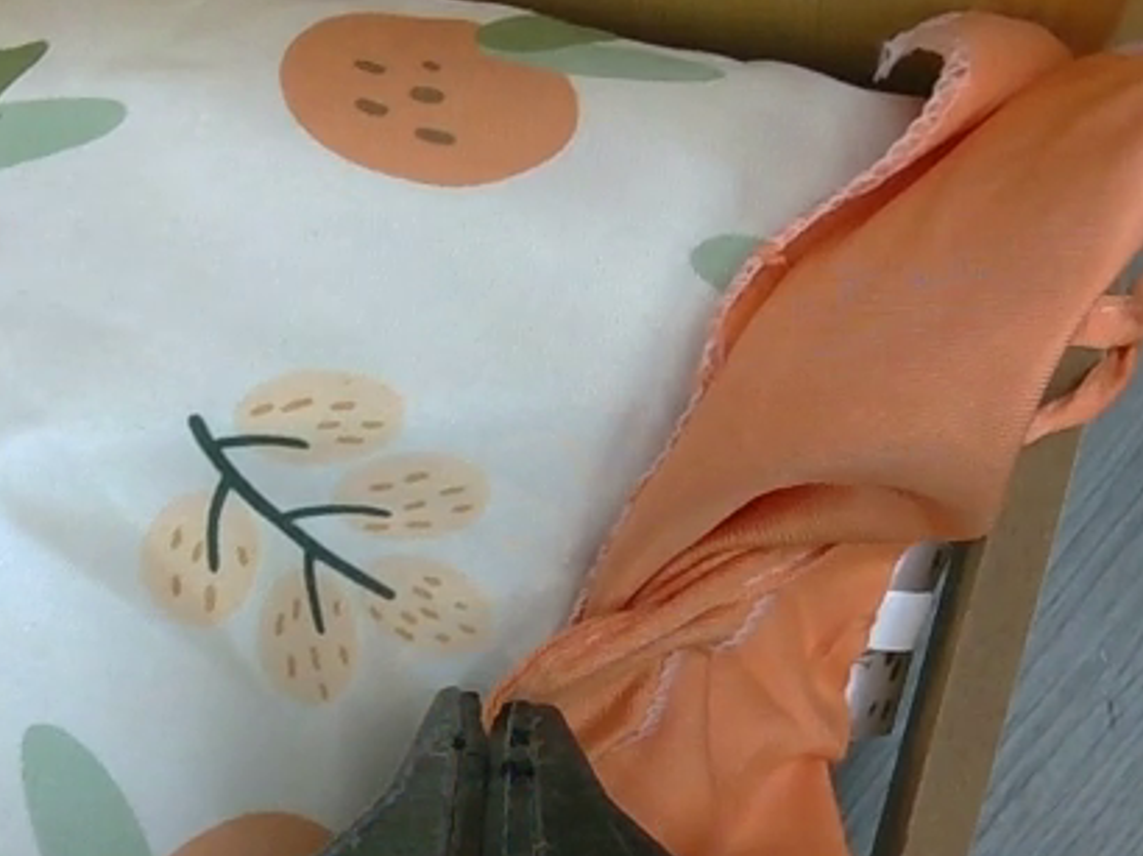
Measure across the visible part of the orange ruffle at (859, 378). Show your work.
True span: about 3.8 cm
Opposite edges: (725, 302), (1013, 467)
Span in pixels = sqrt((1013 - 725)^2 + (467 - 302)^2) = 332 px
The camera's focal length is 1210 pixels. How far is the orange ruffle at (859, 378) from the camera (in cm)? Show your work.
Distance from the camera = focal length * true span / span in pixels = 1210 * 3.8 / 332 = 13.8 cm
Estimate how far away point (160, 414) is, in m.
0.14
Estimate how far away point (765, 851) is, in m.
0.15
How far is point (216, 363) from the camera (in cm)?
13.7
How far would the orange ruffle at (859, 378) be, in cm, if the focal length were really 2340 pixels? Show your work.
Distance from the camera = focal length * true span / span in pixels = 2340 * 3.8 / 332 = 26.8 cm
